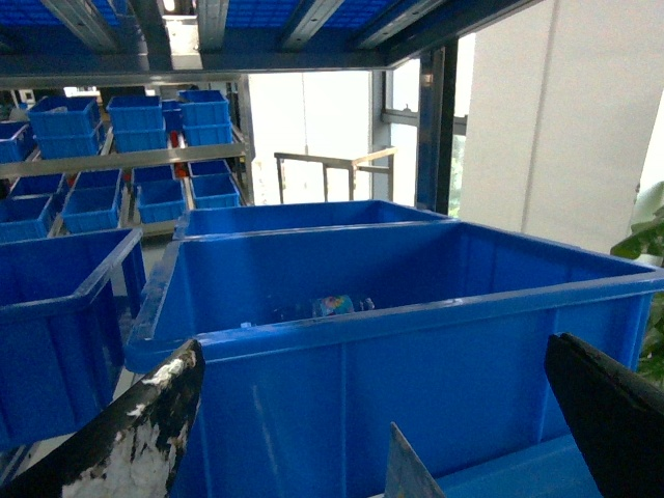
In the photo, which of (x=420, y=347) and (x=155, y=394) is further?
(x=420, y=347)

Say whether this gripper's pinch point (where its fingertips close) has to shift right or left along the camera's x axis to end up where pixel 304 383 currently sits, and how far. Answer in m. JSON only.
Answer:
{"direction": "left", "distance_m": 0.036}

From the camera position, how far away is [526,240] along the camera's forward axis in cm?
56.6

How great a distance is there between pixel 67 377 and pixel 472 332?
447 millimetres

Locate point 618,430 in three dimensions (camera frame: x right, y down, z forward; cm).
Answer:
(5.2, 3.3, 7.8)

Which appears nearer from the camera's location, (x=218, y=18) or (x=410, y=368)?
(x=410, y=368)

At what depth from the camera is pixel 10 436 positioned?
46.8cm

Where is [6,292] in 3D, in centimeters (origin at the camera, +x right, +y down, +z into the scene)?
(-58.7, 6.0, 72.2)

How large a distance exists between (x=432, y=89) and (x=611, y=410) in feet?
2.679

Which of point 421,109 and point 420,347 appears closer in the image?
point 420,347

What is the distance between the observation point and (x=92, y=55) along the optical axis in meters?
0.694

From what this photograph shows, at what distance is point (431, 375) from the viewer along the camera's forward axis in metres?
0.331

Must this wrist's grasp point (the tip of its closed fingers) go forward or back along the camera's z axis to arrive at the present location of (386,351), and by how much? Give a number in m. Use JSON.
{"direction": "forward", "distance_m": 0.209}

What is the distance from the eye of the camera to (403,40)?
80.3cm

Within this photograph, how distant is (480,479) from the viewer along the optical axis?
0.343 meters

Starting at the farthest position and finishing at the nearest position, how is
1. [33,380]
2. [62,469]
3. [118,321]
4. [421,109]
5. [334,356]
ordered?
[421,109], [118,321], [33,380], [334,356], [62,469]

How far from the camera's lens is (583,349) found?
0.089 metres

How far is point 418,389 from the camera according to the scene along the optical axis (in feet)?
1.084

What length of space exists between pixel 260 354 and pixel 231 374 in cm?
2.5

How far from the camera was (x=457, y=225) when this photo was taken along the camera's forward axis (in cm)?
71.5

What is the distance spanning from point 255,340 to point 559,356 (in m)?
0.204

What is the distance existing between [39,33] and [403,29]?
61.0 cm

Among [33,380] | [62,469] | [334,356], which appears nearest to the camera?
[62,469]

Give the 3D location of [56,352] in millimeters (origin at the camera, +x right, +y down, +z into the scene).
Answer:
(-318, 105, 459)

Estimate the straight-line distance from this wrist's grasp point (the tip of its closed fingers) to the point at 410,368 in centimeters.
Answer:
23.4

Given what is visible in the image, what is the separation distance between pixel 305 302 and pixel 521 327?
35.9 cm

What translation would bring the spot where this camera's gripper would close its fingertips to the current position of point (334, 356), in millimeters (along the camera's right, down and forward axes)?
(-15, 47, 195)
